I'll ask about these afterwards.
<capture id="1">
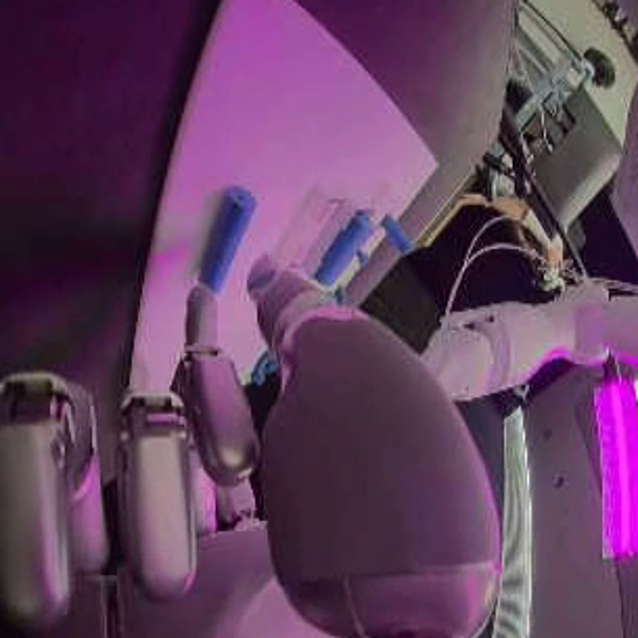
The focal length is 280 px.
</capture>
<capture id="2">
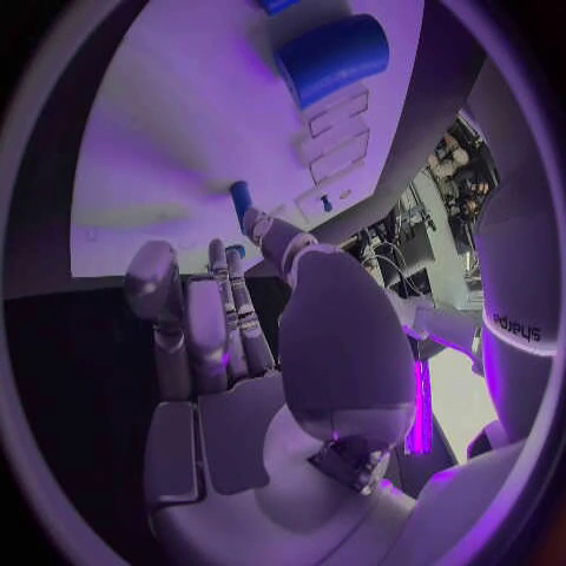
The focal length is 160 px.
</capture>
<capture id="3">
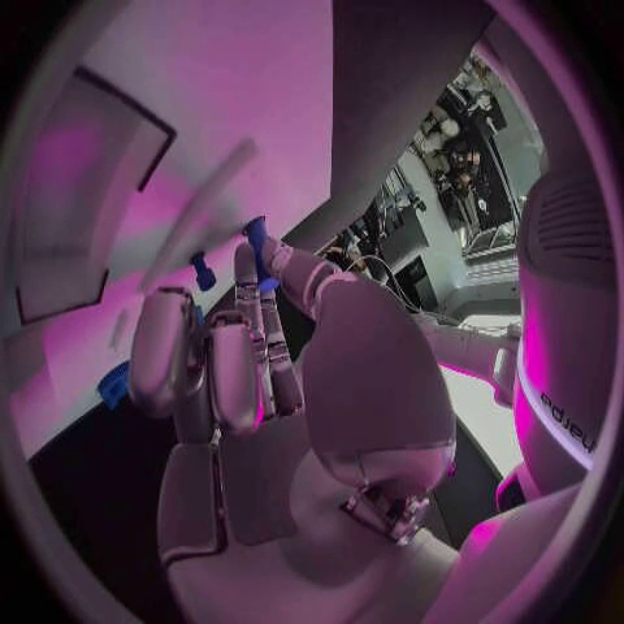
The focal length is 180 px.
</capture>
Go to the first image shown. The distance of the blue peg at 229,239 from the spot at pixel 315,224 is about 83 millimetres.
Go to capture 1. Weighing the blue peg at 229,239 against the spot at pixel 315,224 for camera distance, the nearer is the blue peg at 229,239.
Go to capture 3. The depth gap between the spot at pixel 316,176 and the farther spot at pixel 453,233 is 1990 millimetres.
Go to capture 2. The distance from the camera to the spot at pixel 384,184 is 292 millimetres.
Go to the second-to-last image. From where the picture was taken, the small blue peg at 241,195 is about 130 millimetres away.
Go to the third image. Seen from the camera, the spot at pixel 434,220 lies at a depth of 2202 millimetres.
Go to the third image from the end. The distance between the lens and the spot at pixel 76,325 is 103 millimetres.
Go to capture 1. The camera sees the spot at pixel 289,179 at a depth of 160 millimetres.
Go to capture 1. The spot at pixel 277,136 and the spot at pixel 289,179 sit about 32 millimetres from each other.
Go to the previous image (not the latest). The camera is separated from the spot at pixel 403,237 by 1215 millimetres.
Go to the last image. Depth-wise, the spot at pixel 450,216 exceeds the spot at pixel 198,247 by 1944 millimetres.
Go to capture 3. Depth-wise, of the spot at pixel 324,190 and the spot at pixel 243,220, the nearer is the spot at pixel 243,220.
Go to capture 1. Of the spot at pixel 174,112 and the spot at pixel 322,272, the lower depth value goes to the spot at pixel 174,112.
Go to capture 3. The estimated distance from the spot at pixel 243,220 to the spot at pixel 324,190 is 113 millimetres.
